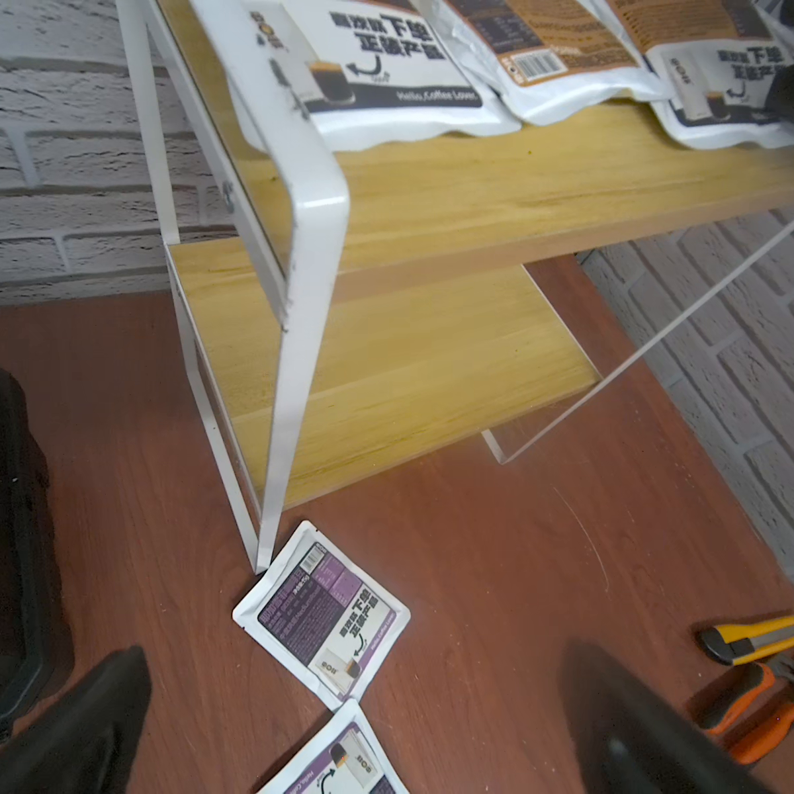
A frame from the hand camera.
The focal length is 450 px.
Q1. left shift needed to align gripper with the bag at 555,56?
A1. nope

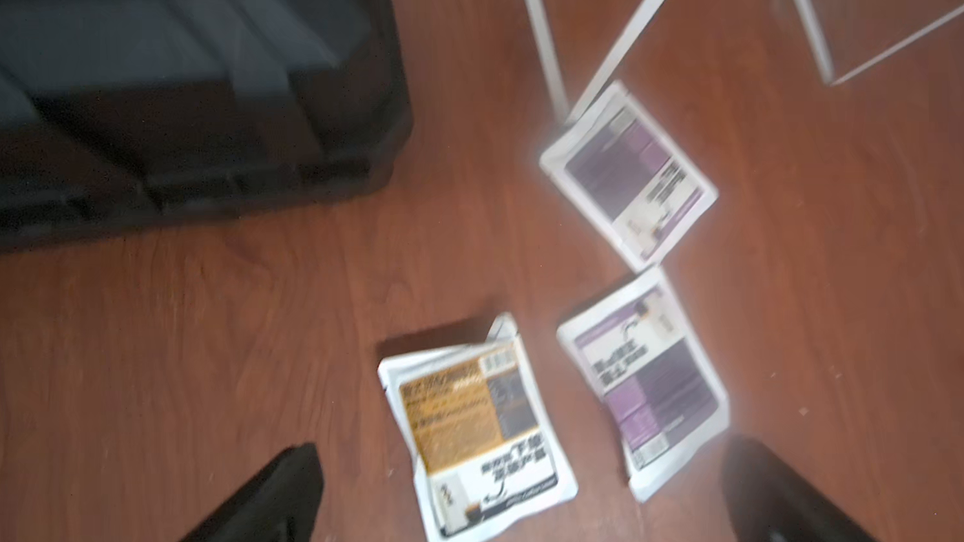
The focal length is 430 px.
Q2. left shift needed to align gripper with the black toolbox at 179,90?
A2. yep

